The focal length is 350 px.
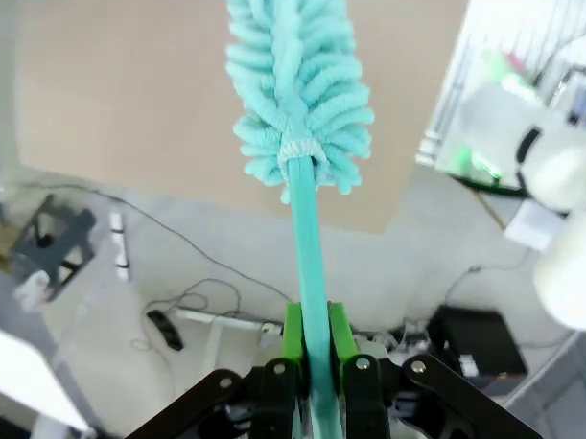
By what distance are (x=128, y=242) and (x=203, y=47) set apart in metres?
1.487

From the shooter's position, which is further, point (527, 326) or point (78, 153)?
point (527, 326)

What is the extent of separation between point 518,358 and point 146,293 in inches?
83.47

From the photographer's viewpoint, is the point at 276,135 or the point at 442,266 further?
the point at 442,266

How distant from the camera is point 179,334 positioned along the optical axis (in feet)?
6.576

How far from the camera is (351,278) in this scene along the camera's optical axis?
1702 millimetres

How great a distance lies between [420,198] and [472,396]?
1.464 metres

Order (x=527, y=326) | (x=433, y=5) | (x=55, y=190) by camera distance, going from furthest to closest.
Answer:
(x=527, y=326) > (x=55, y=190) > (x=433, y=5)

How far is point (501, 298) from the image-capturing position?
5.825 feet

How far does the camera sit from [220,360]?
2.116 m

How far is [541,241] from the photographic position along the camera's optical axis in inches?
34.10

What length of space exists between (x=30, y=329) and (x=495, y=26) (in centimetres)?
326.1

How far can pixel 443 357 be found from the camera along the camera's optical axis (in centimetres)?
162.0

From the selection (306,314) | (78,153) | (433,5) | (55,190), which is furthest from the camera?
(55,190)

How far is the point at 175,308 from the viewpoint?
6.124 feet

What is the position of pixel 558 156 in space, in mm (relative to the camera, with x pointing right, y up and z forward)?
(302, 73, 310)

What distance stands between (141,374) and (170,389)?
0.871 feet

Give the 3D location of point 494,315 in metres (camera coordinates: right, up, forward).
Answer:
(1.212, -0.577, 1.800)

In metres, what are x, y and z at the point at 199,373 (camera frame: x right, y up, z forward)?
(-0.658, -1.084, 2.237)

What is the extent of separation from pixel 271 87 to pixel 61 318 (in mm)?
2633

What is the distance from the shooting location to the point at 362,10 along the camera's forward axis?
34.0 cm

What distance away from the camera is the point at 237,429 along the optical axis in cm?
9.5

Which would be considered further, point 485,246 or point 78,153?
point 485,246
